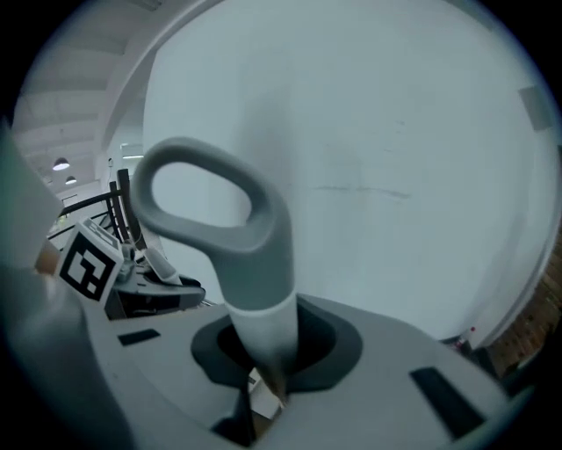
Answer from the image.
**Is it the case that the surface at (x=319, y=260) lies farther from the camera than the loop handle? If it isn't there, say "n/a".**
no

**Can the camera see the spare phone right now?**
no

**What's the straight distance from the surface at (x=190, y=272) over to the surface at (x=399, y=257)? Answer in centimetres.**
108.1 cm

